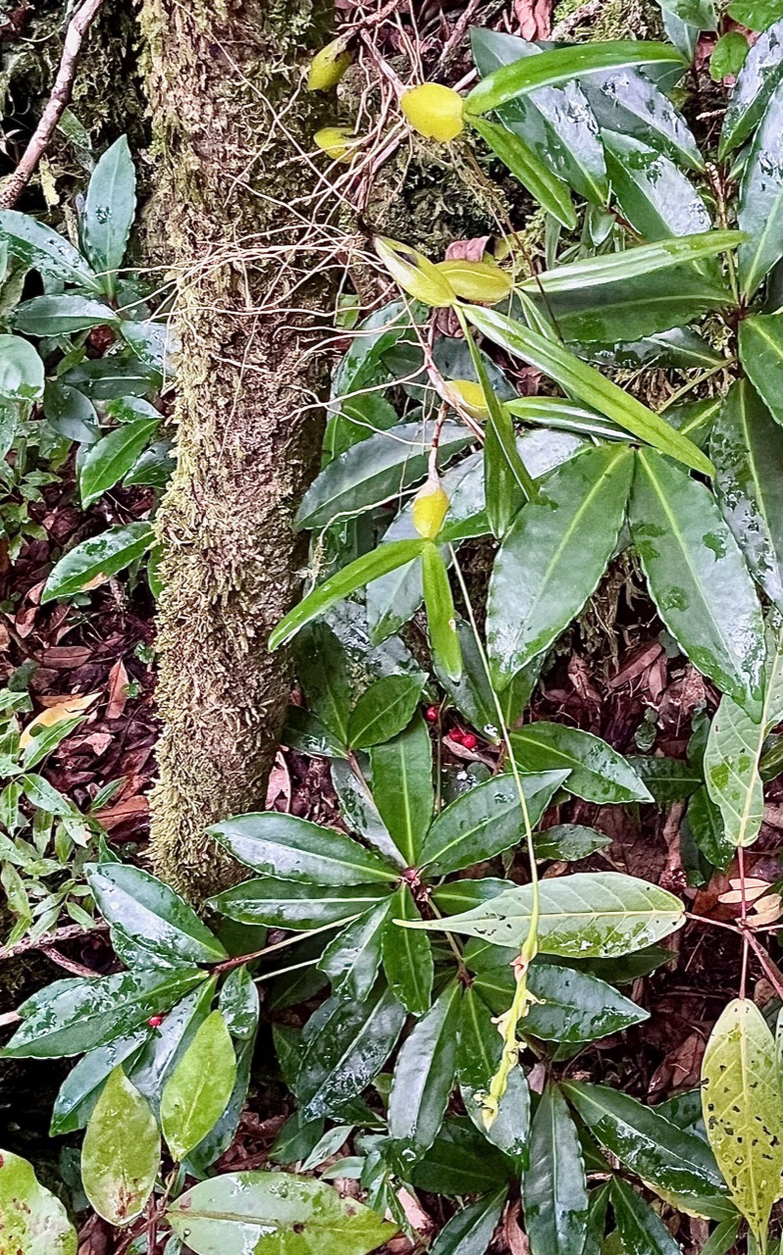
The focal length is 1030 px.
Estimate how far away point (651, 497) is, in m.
0.375
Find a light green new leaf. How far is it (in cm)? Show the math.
Pixel: (573, 915)
Edges: (399, 923), (681, 910)
Apparent span = √((681 − 399)² + (923 − 910)²) = 282 px
Actual span ≈ 12.0 cm
Depth = focal length × actual span ÷ apparent span = 1030 × 12.0 ÷ 282 = 43.8 cm
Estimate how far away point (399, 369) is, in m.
0.552
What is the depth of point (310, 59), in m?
0.410
